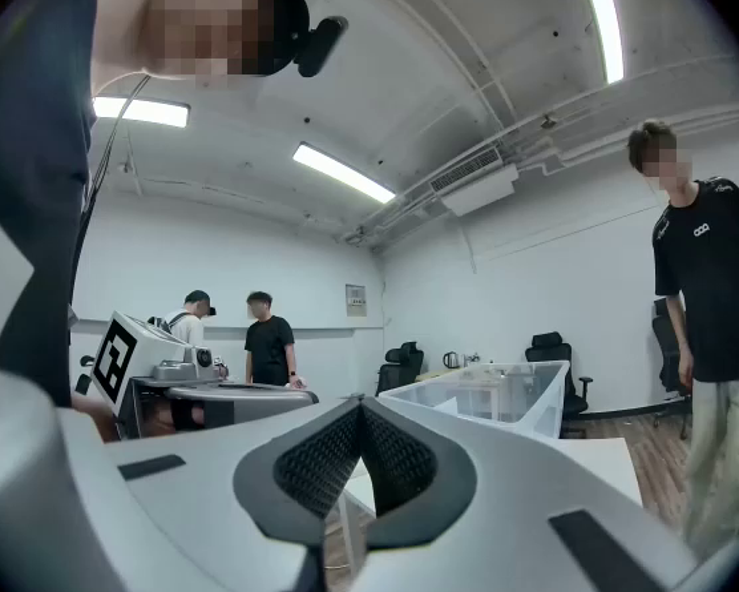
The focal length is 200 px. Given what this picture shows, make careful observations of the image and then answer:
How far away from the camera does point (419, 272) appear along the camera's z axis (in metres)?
3.353

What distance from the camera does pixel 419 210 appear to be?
2963 mm

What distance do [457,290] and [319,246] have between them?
88.23 inches

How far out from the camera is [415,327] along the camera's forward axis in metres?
3.289

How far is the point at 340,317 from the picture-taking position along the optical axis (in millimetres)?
3122

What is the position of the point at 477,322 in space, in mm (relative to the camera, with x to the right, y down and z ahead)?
(1483, 368, 2562)

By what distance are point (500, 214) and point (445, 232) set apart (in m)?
0.872

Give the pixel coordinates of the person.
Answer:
(721, 307)

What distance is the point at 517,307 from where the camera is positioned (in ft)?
7.210

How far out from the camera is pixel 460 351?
2.691 metres

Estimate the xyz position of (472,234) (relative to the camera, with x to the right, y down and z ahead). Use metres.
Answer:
(1.525, -0.898, 2.720)

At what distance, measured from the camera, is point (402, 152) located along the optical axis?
7.130 feet

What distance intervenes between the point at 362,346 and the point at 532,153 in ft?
11.652

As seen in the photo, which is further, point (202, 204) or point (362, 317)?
point (362, 317)

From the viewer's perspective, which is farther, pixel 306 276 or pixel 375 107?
pixel 306 276

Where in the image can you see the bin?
[500, 395]

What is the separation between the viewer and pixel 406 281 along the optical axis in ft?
11.596

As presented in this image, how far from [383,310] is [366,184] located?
7.794 feet

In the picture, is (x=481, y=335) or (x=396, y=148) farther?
(x=481, y=335)
